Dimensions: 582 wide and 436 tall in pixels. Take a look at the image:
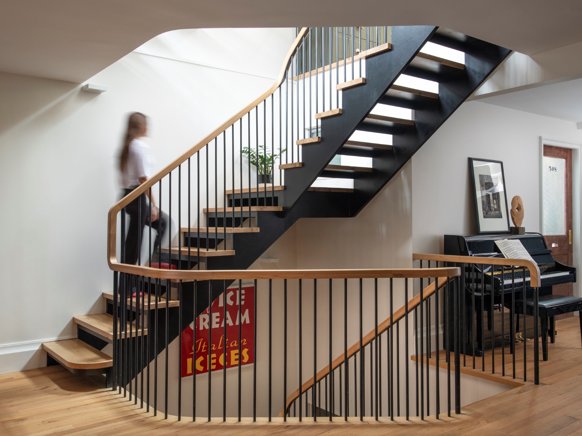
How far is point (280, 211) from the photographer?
433 centimetres

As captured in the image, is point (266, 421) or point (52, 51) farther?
point (52, 51)

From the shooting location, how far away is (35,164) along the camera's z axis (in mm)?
4183

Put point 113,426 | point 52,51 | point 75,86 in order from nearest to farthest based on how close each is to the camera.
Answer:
point 113,426
point 52,51
point 75,86

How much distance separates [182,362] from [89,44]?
339 centimetres

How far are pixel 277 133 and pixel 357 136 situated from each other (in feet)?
3.13

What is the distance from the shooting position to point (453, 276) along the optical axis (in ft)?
9.82

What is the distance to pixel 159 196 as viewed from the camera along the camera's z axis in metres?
3.90

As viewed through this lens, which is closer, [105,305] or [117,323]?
[117,323]

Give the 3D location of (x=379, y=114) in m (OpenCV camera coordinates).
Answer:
(0.93, -1.08, 4.95)

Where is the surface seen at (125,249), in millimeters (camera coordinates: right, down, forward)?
(-1427, 268, 4069)

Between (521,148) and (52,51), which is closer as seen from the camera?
(52,51)

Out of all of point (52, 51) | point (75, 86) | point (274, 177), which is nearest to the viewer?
point (52, 51)

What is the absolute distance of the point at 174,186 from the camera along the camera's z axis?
491 cm

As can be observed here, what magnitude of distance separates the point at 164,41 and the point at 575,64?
3.80m

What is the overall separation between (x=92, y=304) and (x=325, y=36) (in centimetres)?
406

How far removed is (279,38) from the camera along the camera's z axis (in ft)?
19.3

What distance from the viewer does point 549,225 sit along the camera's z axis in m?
6.29

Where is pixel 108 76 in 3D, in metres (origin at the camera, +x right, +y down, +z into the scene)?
(-1.79, -1.39, 4.62)

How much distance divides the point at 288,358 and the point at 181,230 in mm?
2333

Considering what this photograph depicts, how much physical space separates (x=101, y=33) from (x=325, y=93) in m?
2.98

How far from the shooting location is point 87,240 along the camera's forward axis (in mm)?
4471

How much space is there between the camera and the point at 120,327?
11.5 ft
